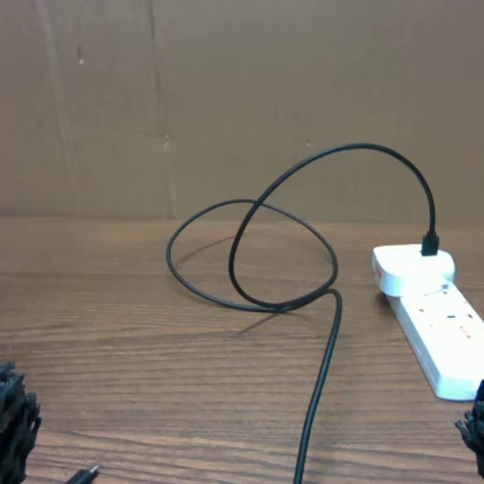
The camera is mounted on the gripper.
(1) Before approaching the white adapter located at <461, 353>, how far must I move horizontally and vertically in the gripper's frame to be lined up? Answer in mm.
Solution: Aligning the claw with the white adapter located at <461, 353> in the gripper's frame takes 154 millimetres right and 151 millimetres down.
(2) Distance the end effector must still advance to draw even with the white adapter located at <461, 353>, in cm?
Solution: To be level with the white adapter located at <461, 353>, the gripper must still advance 20 centimetres.
